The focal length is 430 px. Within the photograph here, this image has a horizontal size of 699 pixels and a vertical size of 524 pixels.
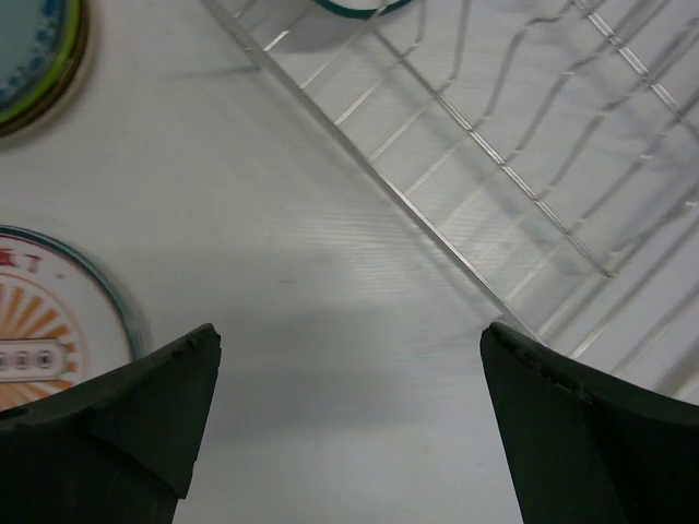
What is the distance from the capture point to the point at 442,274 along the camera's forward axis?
28.3 centimetres

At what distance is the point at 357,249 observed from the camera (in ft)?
0.92

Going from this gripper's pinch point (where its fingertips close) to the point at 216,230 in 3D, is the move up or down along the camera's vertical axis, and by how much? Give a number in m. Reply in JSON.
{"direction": "up", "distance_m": 0.045}

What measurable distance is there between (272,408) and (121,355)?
0.319 ft

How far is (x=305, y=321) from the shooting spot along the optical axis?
27.6cm

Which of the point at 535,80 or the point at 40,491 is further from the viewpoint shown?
the point at 535,80

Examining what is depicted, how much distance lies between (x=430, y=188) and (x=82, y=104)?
0.23m

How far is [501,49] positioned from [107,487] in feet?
1.03

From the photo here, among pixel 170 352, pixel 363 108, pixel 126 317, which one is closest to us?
pixel 170 352

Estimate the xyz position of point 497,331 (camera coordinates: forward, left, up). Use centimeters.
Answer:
(13.4, -4.5, -2.1)

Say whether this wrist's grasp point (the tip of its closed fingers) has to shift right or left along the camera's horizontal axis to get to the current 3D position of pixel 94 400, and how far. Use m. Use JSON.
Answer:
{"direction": "left", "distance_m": 0.048}

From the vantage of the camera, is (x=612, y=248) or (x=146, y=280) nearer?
(x=146, y=280)

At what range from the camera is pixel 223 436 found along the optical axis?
27.2 cm

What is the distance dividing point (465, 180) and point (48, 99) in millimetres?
255

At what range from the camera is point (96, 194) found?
0.27 meters

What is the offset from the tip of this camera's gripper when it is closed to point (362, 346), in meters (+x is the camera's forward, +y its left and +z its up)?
(0.130, -0.007, -0.030)

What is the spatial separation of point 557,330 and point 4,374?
1.148 feet

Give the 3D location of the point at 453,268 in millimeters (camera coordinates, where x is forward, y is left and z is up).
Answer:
(283, -65, -2)

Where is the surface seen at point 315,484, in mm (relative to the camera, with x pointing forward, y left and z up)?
(275, 26, -141)

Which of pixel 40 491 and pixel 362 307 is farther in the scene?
pixel 362 307

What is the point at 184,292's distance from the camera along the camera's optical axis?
0.27 metres

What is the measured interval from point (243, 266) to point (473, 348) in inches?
6.28

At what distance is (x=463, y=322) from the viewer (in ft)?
0.93

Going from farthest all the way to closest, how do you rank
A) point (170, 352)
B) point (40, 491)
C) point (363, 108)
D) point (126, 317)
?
point (363, 108) > point (126, 317) > point (170, 352) > point (40, 491)

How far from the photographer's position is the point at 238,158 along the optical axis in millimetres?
274

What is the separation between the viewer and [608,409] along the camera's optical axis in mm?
75

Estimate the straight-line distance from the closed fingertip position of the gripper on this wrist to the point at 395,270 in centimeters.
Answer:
13.7
